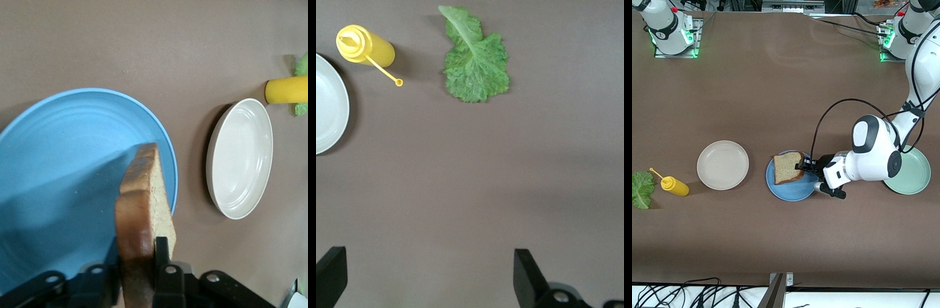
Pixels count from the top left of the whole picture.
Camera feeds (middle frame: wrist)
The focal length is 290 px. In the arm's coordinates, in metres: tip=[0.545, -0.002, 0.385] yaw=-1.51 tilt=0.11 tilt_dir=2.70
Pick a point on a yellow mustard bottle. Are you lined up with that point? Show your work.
Yellow mustard bottle: at (364, 45)
Spot straight below the gripper: (454, 139)
Offset right in the image ≈ -0.110 m
Offset up in the image ≈ 0.150 m
Image right, in the arm's axes = (cos(yaw), sin(yaw)) = (cos(-1.51), sin(-1.51)) = (0.061, -0.998)
Image up, in the arm's axes = (-sin(yaw), cos(yaw)) = (0.998, 0.061)
Move = offset right × image right + offset up × image up = -0.110 × (0.061, -0.998) + 0.150 × (0.998, 0.061) = (0.143, 0.119) m
Target = tip + move = (0.545, -0.002) + (0.143, 0.119) = (0.688, 0.117) m
Distance to move = √(0.143² + 0.119²) = 0.186 m
Lined up (within 0.02 m)? 0.186 ≥ 0.02, so no
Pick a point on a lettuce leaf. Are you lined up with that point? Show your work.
Lettuce leaf: at (473, 58)
Spot straight below the gripper: (454, 139)
Offset right in the image ≈ 0.035 m
Offset up in the image ≈ 0.143 m
Image right, in the arm's axes = (cos(yaw), sin(yaw)) = (cos(-1.51), sin(-1.51)) = (0.061, -0.998)
Image up, in the arm's axes = (-sin(yaw), cos(yaw)) = (0.998, 0.061)
Move = offset right × image right + offset up × image up = 0.035 × (0.061, -0.998) + 0.143 × (0.998, 0.061) = (0.145, -0.026) m
Target = tip + move = (0.545, -0.002) + (0.145, -0.026) = (0.690, -0.028) m
Distance to move = √(0.145² + (-0.026)²) = 0.147 m
Lined up (within 0.02 m)? 0.147 ≥ 0.02, so no
